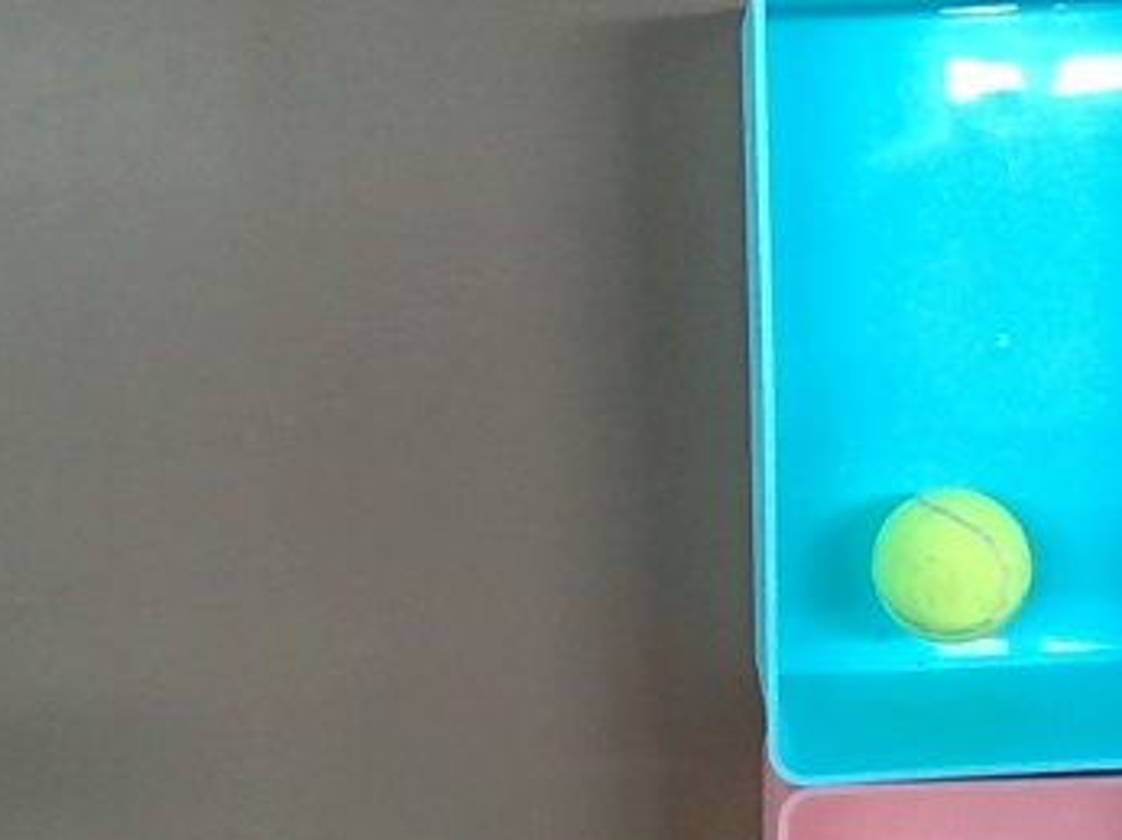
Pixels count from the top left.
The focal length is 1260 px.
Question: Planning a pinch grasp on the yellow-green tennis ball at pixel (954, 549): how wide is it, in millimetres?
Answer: The width across the yellow-green tennis ball at pixel (954, 549) works out to 63 mm.

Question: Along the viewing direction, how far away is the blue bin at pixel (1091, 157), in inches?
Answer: Seen from the camera, the blue bin at pixel (1091, 157) lies at a depth of 21.6 in.

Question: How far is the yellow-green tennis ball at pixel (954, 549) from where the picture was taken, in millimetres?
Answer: In camera coordinates, the yellow-green tennis ball at pixel (954, 549) has a depth of 516 mm.

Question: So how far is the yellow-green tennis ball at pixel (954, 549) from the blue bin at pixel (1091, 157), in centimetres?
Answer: Measured point to point, the yellow-green tennis ball at pixel (954, 549) and the blue bin at pixel (1091, 157) are 18.7 cm apart.

